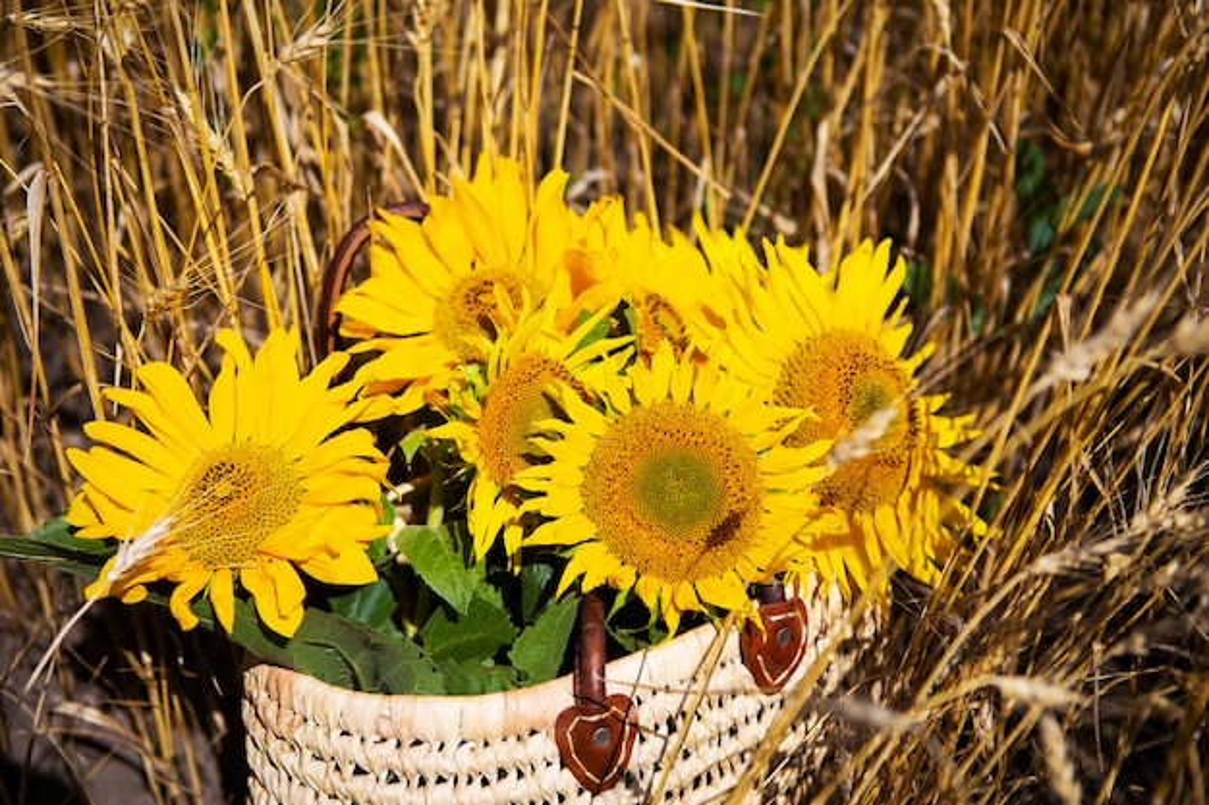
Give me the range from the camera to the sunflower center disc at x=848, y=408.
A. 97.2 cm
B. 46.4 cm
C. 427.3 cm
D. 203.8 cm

A

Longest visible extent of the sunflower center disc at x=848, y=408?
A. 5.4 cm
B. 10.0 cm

B

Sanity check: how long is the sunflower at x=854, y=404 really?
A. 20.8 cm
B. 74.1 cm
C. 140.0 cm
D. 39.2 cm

A

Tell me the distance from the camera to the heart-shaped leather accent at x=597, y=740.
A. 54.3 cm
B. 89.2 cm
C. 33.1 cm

B

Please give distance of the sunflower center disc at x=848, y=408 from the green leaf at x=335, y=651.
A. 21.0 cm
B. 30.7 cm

B

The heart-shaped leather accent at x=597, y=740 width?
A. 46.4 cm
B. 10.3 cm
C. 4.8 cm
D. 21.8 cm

C

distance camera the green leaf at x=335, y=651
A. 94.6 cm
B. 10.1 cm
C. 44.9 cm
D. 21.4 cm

A

